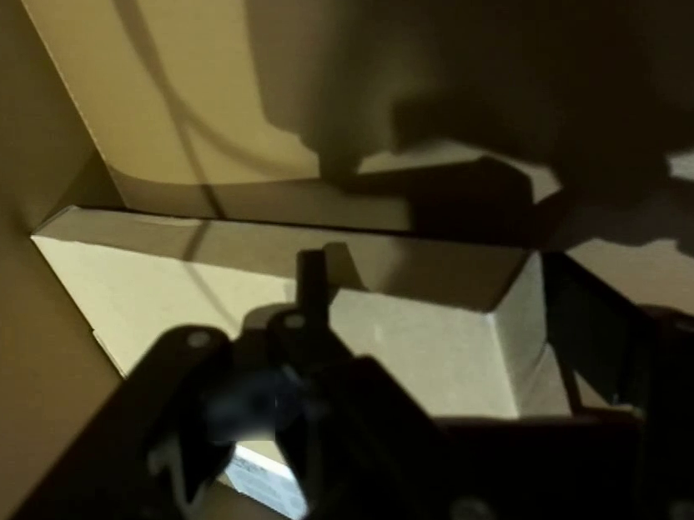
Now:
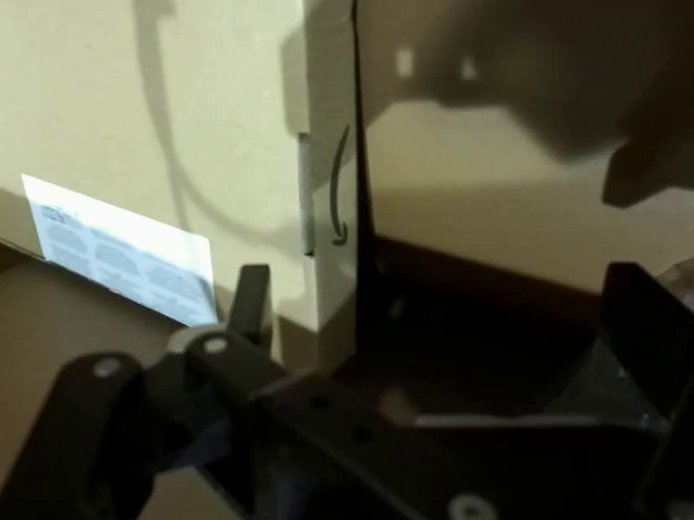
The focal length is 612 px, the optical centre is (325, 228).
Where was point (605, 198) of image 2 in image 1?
out of view
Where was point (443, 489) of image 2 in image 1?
on the gripper
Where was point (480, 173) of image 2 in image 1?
out of view
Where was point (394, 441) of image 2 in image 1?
on the gripper
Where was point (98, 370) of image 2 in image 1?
on the gripper
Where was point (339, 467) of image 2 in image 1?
on the gripper
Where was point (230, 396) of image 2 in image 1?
on the gripper
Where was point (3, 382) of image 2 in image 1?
out of view
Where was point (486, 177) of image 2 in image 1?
out of view
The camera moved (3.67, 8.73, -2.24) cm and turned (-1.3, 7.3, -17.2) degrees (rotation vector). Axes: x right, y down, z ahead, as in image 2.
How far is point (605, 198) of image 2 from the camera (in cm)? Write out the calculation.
Same point in image 1: out of view, so can't triangulate
Estimated depth ≈ 21.0 cm
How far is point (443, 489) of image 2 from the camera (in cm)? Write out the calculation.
Same point in image 1: it moves with the camera, so can't triangulate
Estimated depth ≈ 7.2 cm
